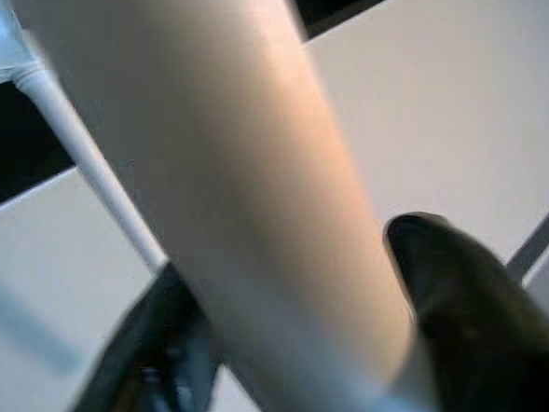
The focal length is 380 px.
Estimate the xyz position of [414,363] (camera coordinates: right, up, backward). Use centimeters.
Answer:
(2.3, -2.6, -6.3)

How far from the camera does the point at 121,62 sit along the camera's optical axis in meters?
0.055

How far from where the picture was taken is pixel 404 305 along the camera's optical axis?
2.47 inches

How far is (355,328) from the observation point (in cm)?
5.8

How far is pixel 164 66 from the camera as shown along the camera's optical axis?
0.053m

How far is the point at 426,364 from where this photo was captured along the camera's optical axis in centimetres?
6.4

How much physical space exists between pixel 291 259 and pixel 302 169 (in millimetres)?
13

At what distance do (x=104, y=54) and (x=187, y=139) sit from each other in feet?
0.058

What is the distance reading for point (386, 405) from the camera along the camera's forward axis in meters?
0.062

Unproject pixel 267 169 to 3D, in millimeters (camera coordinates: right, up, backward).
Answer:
(-1, 5, -54)

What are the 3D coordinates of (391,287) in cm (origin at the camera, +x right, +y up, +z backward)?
(1.9, -1.3, -6.1)

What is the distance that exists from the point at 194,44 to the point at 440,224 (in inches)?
2.43

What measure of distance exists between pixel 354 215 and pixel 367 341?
2.0 cm

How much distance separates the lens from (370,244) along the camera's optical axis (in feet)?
0.193

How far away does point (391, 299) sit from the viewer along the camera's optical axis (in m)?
0.061

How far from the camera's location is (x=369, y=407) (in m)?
0.062

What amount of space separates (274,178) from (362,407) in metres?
0.041
